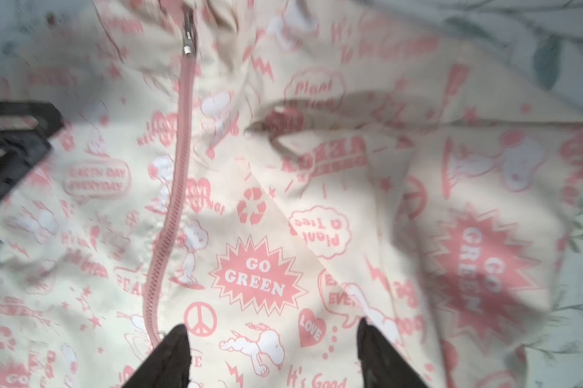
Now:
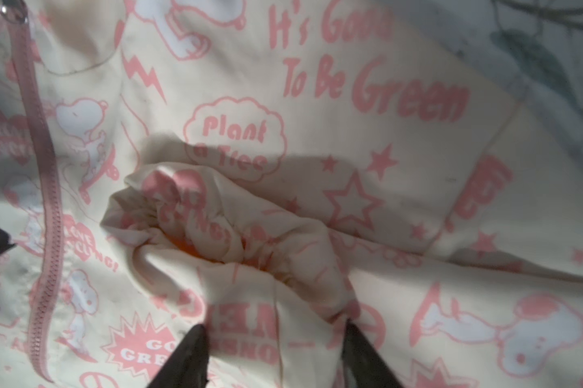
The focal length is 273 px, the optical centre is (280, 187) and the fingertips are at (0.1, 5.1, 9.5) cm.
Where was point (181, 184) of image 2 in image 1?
[288, 114]
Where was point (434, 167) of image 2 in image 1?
[430, 79]
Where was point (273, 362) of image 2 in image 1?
[364, 164]
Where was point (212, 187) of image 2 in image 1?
[306, 113]
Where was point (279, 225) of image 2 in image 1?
[349, 125]
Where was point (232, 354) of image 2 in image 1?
[338, 170]
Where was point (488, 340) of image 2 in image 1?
[490, 168]
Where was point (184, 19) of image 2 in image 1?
[289, 33]
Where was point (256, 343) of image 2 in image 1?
[352, 157]
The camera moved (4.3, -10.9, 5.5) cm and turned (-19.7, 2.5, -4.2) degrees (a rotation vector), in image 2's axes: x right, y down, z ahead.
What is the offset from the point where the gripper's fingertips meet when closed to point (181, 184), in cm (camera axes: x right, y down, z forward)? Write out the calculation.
Match in image 1: (288, 114)
Lens distortion: small
Corrected for the turn = (288, 114) rotated by (19.7, -2.5, 4.2) degrees = (286, -1)
Shift in y = -1 − 184 = -185 px
Pixels from centre = -1 − 187 = -188 px
Depth = (focal length × move down − pixels from centre × move ahead) ÷ shift = (273 × (-10.9) − (-188) × 5.5) ÷ (-185) = (-2975.7 − (-1034)) ÷ (-185) = -1941.7 ÷ (-185) = 10.5 cm
Right of the camera = (x − centre x) × depth ÷ focal length = (181 − 280) × 10.5 ÷ 273 = -3.8 cm
Down from the camera = (y − centre y) × depth ÷ focal length = (184 − 187) × 10.5 ÷ 273 = -0.1 cm
Offset = (right, down, depth) − fingertips = (-3.8, -0.1, 10.5) − (0.1, 5.1, 9.5) = (-3.9, -5.2, 1.0) cm
Would closing now pinch that exact spot? no
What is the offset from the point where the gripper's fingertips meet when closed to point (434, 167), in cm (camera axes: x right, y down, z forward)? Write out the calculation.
Match in image 1: (430, 79)
Lens distortion: small
Corrected for the turn = (430, 79) rotated by (19.7, -2.5, 4.2) degrees = (459, -33)
Shift in y = -33 − 167 = -200 px
Pixels from centre = -33 − 187 = -220 px
Depth = (focal length × move down − pixels from centre × move ahead) ÷ shift = (273 × (-10.9) − (-220) × 5.5) ÷ (-200) = (-2975.7 − (-1210)) ÷ (-200) = -1765.7 ÷ (-200) = 8.8 cm
Right of the camera = (x − centre x) × depth ÷ focal length = (434 − 280) × 8.8 ÷ 273 = 5.0 cm
Down from the camera = (y − centre y) × depth ÷ focal length = (167 − 187) × 8.8 ÷ 273 = -0.6 cm
Offset = (right, down, depth) − fingertips = (5.0, -0.6, 8.8) − (0.1, 5.1, 9.5) = (4.9, -5.7, -0.7) cm
Would closing now pinch that exact spot? no
